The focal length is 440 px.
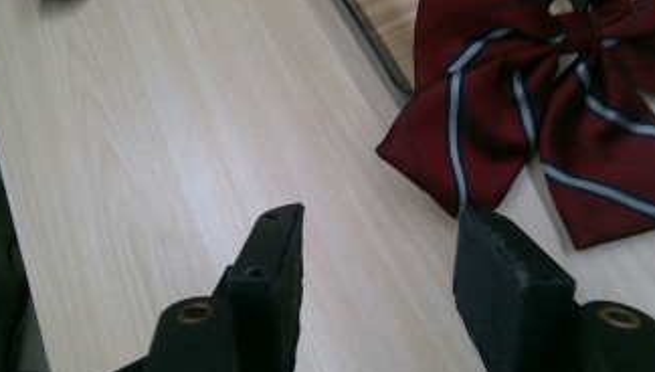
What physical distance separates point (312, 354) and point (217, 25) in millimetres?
196

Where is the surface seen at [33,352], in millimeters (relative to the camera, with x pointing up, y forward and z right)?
(-121, 314, -212)

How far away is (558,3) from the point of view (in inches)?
8.44

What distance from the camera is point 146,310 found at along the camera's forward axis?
0.763ft

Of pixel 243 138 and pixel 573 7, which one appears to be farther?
pixel 243 138

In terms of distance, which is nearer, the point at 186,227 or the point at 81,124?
the point at 186,227

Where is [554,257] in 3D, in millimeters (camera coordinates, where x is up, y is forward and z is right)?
(-33, 199, 105)

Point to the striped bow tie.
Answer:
(546, 106)

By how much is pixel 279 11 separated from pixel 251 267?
0.722 feet

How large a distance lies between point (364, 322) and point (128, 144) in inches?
6.70

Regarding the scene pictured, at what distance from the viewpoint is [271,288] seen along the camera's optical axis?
70mm

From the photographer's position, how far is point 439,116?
7.53 inches

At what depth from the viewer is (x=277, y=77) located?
9.86 inches

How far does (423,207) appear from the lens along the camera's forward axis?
0.710 ft

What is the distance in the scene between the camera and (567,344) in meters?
0.068

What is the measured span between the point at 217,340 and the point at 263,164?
18.1 centimetres

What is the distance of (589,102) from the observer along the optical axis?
199 millimetres
